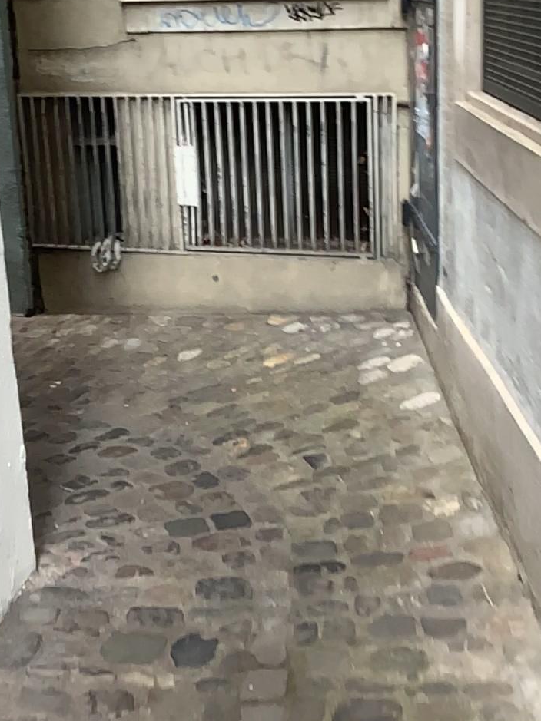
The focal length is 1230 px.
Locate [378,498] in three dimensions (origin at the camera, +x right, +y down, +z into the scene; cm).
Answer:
(27, 35, 314)

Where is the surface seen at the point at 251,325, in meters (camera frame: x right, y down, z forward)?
(-0.07, -0.13, 4.49)

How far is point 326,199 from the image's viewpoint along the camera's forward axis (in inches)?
178

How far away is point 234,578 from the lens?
111 inches

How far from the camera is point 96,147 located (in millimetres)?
4761

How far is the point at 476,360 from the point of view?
10.2ft

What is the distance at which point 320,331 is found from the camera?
436cm

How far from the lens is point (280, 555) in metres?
2.90

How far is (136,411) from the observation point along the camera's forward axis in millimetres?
3830

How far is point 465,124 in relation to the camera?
3.15 metres

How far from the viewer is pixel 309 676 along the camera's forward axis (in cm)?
245
